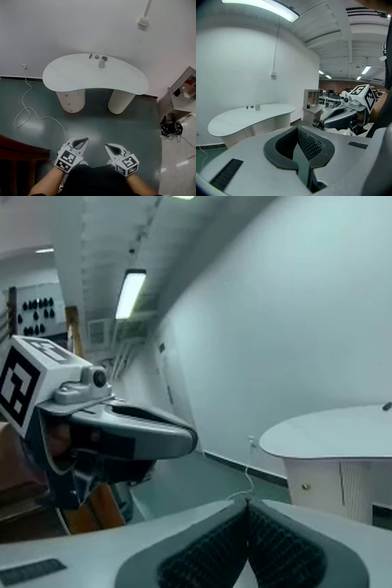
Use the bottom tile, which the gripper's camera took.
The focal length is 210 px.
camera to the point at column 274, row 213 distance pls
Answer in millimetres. ~1092 millimetres
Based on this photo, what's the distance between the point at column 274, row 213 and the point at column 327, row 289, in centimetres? ~69.2 centimetres
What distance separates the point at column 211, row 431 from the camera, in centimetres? ~262.2 centimetres
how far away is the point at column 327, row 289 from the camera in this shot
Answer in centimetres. ~93.1 centimetres
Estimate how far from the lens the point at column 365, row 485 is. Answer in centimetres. ~59.5 centimetres
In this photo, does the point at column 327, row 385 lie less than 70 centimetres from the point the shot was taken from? no
